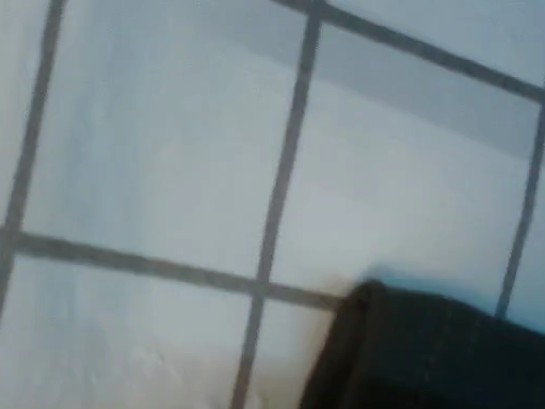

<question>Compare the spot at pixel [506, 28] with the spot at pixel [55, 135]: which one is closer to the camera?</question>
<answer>spot at pixel [55, 135]</answer>
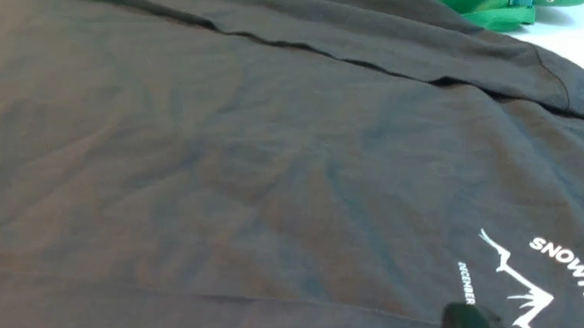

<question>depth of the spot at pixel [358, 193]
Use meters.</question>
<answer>0.389</answer>
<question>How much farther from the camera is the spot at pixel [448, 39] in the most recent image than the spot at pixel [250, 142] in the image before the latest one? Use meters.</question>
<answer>0.443</answer>
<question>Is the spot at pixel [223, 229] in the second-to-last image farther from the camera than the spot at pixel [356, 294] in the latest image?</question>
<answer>No</answer>
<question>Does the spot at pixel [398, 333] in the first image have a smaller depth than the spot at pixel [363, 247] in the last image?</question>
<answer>Yes</answer>
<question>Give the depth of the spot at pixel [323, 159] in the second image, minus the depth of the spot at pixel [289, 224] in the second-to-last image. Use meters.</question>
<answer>0.275</answer>
